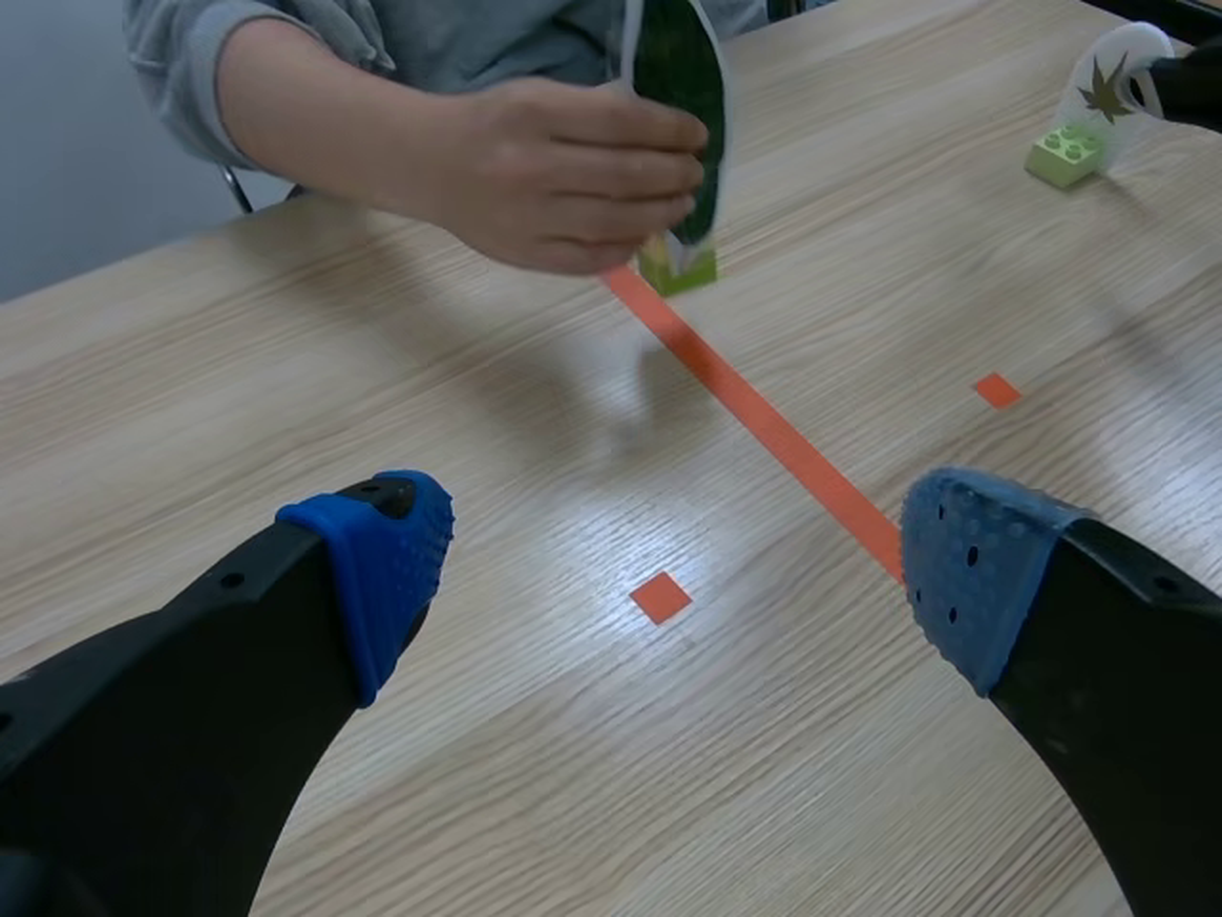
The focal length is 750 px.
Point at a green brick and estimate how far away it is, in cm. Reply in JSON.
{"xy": [1066, 153], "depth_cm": 47.7}
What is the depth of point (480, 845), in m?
0.274
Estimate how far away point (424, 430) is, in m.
0.386
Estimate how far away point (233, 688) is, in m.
0.078
